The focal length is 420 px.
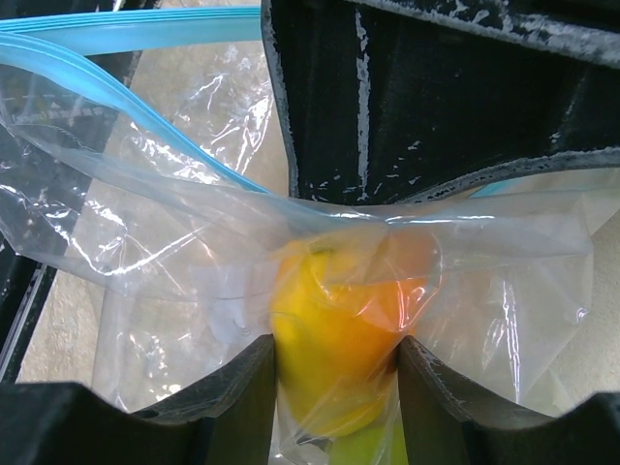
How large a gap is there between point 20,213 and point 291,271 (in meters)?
0.146

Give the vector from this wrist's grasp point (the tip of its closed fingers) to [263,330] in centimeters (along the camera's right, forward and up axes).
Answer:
(-3.0, 3.9, -0.5)

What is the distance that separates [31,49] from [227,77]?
0.079 meters

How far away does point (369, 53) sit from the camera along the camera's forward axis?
86mm

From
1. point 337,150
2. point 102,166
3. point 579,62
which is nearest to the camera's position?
point 579,62

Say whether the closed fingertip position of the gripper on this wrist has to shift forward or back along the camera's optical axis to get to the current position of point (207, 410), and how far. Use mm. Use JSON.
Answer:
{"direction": "back", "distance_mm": 70}

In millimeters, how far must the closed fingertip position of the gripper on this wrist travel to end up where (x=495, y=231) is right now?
88

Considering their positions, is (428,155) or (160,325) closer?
(428,155)

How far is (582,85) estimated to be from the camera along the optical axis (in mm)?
64

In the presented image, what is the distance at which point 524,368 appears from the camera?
179 millimetres

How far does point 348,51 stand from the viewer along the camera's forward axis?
0.088 m

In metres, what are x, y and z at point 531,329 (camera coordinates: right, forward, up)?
(0.099, 0.180, -0.044)

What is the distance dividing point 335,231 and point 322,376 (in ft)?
0.147

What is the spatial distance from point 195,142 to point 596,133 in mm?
168

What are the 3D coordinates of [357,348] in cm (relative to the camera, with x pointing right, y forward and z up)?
(1.5, 12.4, -3.5)

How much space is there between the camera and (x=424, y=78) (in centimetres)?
8.2

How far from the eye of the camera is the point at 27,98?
200mm

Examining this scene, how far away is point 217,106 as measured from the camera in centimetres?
19.9

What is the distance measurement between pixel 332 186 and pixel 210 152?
0.100 m

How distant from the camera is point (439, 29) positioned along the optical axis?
0.075 meters

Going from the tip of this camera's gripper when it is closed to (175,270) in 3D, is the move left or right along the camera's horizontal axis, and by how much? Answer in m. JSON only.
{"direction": "left", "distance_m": 0.070}

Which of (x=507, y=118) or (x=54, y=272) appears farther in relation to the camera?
(x=54, y=272)

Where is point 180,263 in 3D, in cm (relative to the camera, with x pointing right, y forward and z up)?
(-5.8, 19.5, -1.4)

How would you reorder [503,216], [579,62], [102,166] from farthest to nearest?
[102,166] → [503,216] → [579,62]

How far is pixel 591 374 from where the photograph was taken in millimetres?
178

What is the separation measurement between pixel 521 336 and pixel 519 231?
0.047 metres

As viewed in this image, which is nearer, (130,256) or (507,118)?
(507,118)
